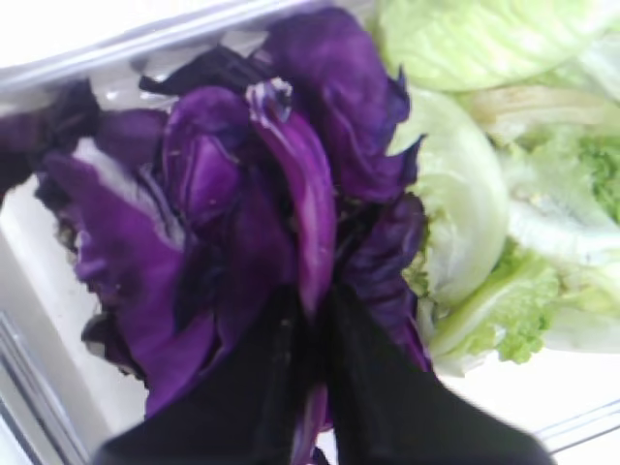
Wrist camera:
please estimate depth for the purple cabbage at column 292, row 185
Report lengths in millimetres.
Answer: Close to 107mm.
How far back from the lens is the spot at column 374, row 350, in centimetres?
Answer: Looks like 8.5cm.
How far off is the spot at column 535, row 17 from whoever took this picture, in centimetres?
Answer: I'd estimate 12.1cm.
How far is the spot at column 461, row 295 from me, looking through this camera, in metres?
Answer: Roughly 0.145m from the viewpoint.
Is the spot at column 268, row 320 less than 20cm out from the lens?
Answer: yes
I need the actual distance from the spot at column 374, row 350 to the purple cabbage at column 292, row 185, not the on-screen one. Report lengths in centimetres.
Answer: I'd say 4.1cm.
